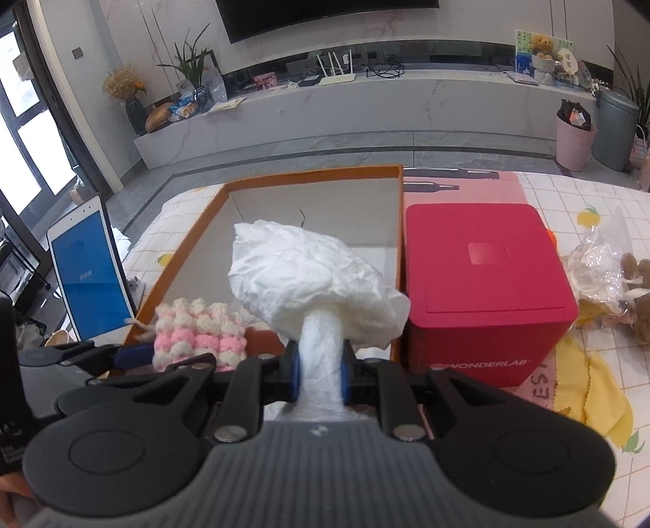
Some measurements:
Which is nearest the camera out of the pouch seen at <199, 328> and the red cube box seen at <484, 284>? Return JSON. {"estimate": "red cube box"}
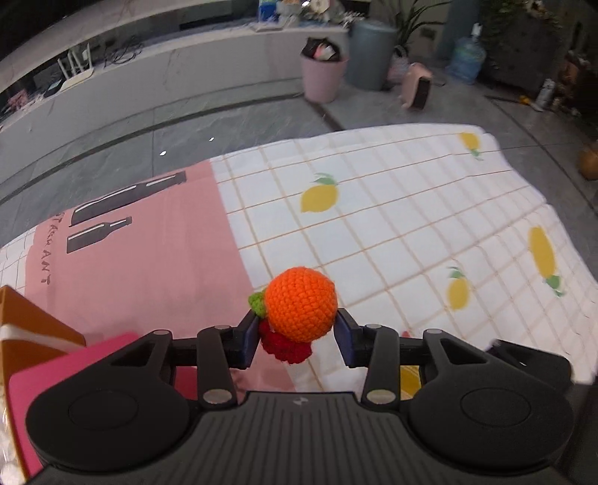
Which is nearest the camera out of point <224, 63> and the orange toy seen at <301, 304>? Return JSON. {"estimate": "orange toy seen at <301, 304>"}
